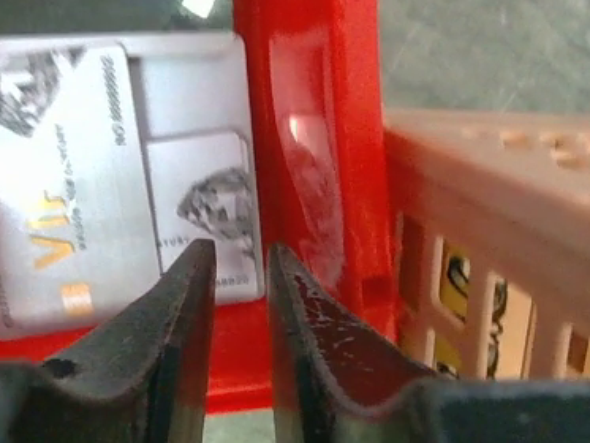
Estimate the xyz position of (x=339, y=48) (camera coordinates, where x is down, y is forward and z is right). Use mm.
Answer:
(-35, 125, 9)

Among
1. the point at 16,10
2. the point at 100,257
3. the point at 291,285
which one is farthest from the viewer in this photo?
the point at 100,257

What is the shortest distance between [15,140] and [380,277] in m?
0.111

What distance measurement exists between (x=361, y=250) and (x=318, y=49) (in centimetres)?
4.5

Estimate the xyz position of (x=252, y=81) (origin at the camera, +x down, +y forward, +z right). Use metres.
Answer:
(-0.043, 0.186, -0.013)

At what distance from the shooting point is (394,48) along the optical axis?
0.201m

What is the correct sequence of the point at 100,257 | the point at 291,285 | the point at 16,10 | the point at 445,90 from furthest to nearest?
the point at 445,90 > the point at 100,257 > the point at 16,10 > the point at 291,285

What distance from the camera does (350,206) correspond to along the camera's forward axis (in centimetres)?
13.7

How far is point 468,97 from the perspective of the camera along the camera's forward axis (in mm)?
211

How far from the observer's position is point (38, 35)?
16.6 cm

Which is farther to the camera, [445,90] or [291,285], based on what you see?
[445,90]

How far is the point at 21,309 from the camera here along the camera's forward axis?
0.614ft

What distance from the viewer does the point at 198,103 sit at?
0.597 ft

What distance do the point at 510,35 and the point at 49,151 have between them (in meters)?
0.153

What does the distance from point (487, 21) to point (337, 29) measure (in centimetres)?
10.2

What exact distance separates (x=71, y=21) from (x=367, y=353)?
13.2 centimetres

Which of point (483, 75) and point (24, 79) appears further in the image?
point (483, 75)

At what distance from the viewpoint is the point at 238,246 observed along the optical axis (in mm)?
194

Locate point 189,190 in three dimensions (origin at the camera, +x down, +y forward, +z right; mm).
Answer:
(-10, 187, -32)

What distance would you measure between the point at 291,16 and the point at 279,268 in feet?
0.212

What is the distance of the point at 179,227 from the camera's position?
7.49 inches

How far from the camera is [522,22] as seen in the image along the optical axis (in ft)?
0.683
